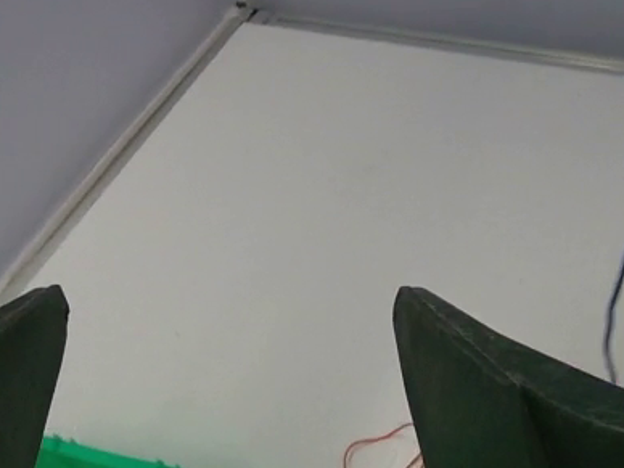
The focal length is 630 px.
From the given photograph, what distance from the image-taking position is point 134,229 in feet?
2.20

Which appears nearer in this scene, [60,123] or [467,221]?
[467,221]

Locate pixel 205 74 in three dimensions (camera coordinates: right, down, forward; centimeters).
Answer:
(-14.2, -21.0, 82.1)

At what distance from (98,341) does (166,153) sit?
9.90 inches

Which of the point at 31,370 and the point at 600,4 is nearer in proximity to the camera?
the point at 31,370

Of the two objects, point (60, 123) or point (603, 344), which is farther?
point (60, 123)

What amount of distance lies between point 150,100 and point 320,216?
316 mm

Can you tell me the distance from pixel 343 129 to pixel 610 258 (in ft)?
0.99

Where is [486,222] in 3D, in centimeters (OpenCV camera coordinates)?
(16.2, -1.1, 60.7)

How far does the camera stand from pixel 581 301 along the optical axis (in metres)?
0.54

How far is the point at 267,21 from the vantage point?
90.4 cm

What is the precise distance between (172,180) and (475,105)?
346 millimetres

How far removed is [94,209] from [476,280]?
0.42 meters

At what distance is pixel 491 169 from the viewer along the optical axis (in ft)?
2.12

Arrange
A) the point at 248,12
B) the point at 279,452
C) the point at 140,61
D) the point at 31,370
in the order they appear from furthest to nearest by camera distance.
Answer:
the point at 248,12 → the point at 140,61 → the point at 279,452 → the point at 31,370

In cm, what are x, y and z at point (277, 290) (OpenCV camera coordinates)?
(-3.4, 5.3, 59.5)

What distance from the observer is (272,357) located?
55.2 cm

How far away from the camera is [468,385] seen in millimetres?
102

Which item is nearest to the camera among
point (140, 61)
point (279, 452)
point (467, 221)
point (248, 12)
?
point (279, 452)

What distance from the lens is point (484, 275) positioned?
57.3 cm

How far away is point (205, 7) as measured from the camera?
857 millimetres

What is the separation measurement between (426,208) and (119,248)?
1.050 feet

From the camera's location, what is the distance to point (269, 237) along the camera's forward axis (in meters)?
0.64
